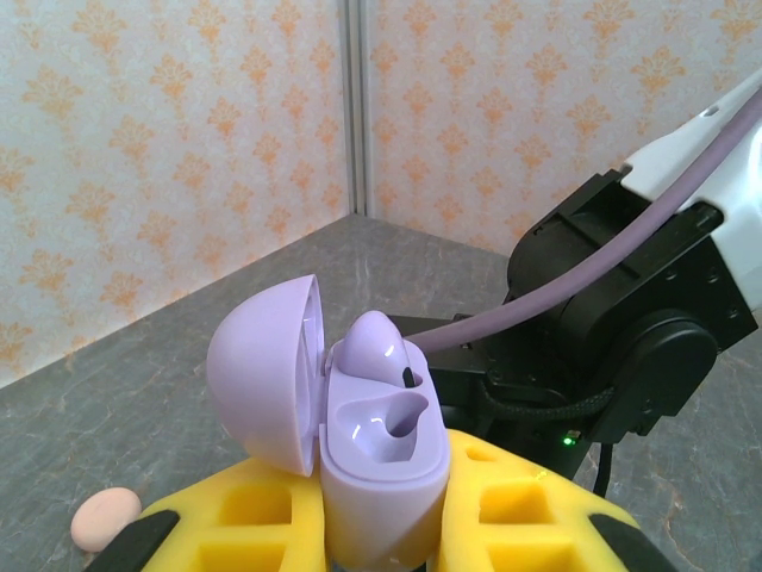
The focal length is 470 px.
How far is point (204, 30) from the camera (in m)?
0.62
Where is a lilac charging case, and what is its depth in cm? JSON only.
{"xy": [294, 404], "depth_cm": 6.1}
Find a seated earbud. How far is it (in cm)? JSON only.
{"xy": [372, 352], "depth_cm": 8.8}
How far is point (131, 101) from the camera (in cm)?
57.4
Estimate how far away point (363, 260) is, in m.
0.77
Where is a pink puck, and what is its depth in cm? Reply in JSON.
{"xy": [101, 517], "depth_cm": 36.3}
